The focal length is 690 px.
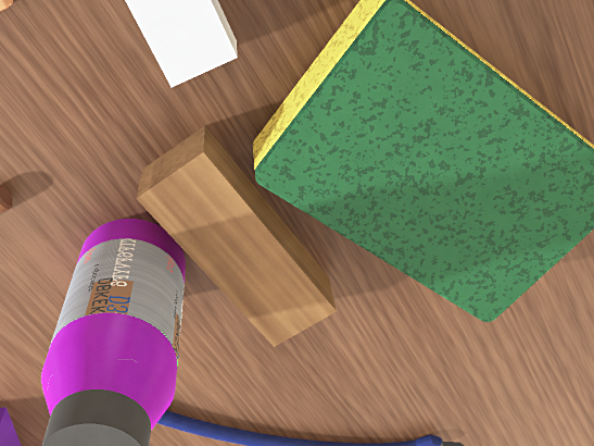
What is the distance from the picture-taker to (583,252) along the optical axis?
0.293 metres

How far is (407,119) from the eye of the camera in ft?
0.735

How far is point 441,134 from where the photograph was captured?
22.8 centimetres

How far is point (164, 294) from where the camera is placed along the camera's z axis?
0.237 metres

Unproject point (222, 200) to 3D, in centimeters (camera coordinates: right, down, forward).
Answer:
(-2.6, -0.8, 23.9)

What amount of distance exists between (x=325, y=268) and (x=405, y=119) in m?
0.084

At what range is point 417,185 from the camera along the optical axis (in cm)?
23.7

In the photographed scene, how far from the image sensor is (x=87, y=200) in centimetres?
26.0

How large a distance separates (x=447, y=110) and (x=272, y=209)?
0.078 meters

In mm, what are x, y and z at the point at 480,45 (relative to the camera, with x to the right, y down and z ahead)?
(63, -61, 243)

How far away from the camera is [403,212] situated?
0.793 ft

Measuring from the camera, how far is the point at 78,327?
0.210 meters

